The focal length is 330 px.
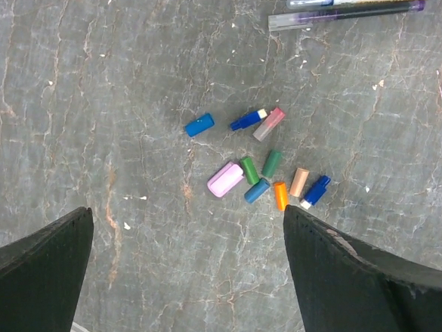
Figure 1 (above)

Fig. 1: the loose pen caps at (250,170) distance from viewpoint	36.9cm.
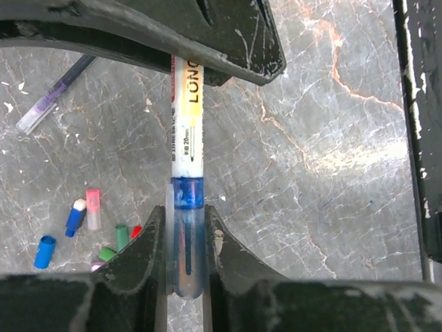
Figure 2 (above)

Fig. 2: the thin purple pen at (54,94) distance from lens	28.9cm.
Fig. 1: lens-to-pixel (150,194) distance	40.1cm.
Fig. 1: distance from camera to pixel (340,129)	35.7cm.
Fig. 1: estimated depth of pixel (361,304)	8.3cm.
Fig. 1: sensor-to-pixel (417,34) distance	33.1cm.
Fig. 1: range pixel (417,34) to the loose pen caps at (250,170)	20.7cm.
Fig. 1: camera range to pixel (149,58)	36.9cm.
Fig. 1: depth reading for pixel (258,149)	37.3cm.
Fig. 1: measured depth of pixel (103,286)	43.8cm.
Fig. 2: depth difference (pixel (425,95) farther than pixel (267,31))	15.8cm.
